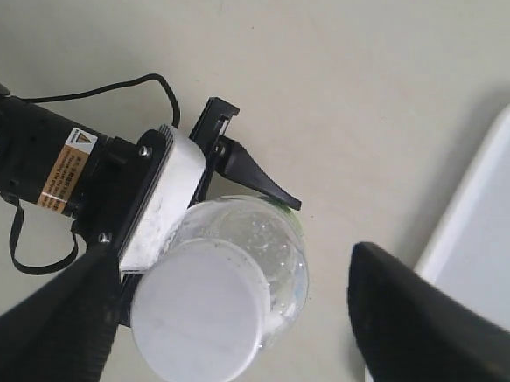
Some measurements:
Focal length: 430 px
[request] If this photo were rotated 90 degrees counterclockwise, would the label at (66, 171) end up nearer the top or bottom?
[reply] Bottom
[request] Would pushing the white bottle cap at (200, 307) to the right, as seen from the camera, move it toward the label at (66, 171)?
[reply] No
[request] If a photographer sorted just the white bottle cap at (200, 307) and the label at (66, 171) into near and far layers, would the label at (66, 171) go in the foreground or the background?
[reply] The background
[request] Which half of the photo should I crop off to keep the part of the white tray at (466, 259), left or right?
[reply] Left
